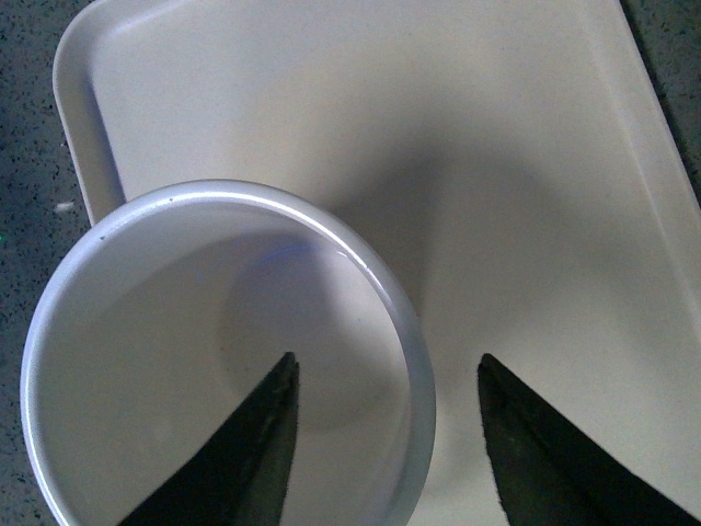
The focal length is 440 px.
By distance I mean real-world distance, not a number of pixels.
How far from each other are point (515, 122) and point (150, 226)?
134mm

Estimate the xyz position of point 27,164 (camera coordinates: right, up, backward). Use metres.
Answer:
(-0.142, 0.045, -0.190)

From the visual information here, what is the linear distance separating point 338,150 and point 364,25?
5.1 centimetres

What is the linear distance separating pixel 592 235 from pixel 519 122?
5.0 centimetres

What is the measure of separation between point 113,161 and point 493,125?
156 mm

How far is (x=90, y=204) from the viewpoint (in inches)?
6.87

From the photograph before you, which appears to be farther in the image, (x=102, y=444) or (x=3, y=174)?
(x=3, y=174)

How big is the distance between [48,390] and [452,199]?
13.8cm

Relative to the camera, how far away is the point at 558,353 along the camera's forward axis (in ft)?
0.53

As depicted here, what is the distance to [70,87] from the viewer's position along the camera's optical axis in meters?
0.18

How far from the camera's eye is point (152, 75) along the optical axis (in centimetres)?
18.2

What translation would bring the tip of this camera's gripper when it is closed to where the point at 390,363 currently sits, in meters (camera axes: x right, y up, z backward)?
(0.007, -0.014, -0.067)

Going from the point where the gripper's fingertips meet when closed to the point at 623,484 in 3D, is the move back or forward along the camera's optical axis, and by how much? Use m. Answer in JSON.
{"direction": "back", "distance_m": 0.037}

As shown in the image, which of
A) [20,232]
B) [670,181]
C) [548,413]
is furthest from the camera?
[20,232]

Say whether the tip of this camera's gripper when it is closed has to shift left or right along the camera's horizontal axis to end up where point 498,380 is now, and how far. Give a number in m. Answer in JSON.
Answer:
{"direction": "right", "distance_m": 0.022}

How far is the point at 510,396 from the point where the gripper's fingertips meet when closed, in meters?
0.03

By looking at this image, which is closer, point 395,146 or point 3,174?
point 395,146

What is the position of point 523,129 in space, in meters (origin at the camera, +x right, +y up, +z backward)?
(0.065, 0.052, -0.164)

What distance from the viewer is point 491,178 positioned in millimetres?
165

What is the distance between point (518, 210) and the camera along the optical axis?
16.4cm

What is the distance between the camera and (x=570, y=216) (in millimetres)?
161

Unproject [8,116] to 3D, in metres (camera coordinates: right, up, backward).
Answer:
(-0.152, 0.067, -0.192)

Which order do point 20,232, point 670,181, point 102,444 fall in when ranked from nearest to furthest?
1. point 102,444
2. point 670,181
3. point 20,232

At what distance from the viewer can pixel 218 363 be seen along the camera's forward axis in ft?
0.57

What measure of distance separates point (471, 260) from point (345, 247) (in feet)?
0.31

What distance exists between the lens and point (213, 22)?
179mm

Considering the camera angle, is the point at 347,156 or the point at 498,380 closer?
the point at 498,380
